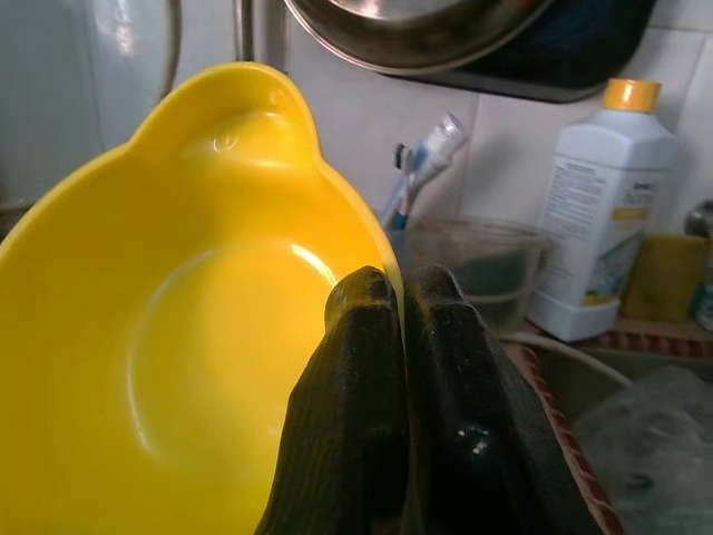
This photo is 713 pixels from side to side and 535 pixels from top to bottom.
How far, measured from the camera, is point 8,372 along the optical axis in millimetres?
126

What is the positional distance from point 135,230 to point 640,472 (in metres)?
0.44

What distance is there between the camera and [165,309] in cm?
15.5

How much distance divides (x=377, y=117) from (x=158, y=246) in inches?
12.81

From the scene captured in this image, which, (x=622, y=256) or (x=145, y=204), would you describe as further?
(x=622, y=256)

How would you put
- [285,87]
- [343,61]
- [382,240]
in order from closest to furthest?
[382,240], [285,87], [343,61]

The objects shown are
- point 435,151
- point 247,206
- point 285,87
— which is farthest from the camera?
point 435,151

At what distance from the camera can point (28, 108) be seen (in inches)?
17.66

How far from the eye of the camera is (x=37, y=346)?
5.23 inches

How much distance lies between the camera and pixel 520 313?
39.3 centimetres

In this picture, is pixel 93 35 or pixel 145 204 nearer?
pixel 145 204

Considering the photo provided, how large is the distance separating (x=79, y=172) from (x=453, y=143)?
29.3 centimetres

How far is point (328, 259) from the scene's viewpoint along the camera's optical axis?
0.15m

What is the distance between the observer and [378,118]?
0.44m

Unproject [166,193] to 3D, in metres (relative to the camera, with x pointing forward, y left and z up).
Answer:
(0.147, 0.062, 0.022)

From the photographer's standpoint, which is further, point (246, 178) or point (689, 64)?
point (689, 64)

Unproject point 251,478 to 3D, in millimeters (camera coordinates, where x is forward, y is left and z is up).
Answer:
(132, 31, -64)

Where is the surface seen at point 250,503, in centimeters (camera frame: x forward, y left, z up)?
(12.8, 3.1, -6.9)

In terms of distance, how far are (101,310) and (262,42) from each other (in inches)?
13.58

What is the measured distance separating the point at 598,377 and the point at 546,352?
1.99 inches

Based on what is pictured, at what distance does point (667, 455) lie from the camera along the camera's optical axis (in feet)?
1.30

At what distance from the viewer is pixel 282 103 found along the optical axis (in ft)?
0.46

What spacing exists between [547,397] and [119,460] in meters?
0.30
